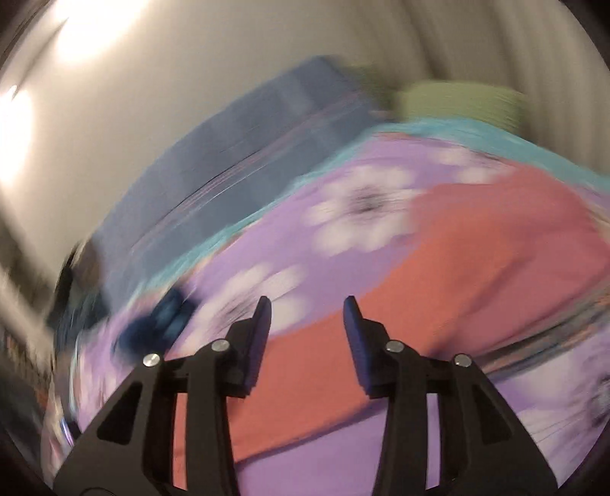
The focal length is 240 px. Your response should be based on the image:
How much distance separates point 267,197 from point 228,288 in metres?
0.48

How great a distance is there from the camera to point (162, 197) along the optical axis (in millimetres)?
856

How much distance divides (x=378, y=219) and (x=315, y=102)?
0.69 m

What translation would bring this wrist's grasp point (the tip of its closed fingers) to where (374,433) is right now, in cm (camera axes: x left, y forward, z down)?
(-5.6, 0.8, 11.9)

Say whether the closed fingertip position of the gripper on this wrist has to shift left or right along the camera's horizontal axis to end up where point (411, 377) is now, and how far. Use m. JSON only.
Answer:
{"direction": "right", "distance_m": 0.030}

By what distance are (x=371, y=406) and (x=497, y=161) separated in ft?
1.65

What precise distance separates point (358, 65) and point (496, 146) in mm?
825

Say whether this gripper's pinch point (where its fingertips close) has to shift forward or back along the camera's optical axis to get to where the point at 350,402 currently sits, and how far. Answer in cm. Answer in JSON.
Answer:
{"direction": "forward", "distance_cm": 3.4}

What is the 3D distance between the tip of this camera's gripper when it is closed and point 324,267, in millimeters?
260

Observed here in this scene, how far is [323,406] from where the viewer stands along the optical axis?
6.84 inches

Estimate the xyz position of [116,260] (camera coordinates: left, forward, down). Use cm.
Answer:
(88.9, 83.6, 8.6)

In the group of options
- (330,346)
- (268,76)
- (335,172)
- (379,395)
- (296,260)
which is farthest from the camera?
(268,76)

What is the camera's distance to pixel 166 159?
2.836 feet

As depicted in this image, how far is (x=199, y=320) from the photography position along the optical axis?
390 mm

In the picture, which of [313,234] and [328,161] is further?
[328,161]

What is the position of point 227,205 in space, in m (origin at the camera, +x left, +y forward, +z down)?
(0.294, 0.840, -0.139)

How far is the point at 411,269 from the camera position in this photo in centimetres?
21.6

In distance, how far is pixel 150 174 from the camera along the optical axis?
871 mm

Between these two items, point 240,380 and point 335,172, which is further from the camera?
point 335,172

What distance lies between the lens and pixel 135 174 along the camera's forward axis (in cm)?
95.8

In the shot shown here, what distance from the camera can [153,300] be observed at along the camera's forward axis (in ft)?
2.20

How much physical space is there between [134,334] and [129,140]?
3.538ft

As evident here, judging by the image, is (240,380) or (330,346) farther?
(330,346)

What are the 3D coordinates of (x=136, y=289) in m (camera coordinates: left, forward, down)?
(0.703, 0.776, 0.193)

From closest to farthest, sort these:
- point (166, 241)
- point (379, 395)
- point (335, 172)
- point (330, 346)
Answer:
1. point (379, 395)
2. point (330, 346)
3. point (335, 172)
4. point (166, 241)

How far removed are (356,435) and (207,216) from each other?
2.783 ft

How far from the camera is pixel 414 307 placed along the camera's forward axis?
0.605 feet
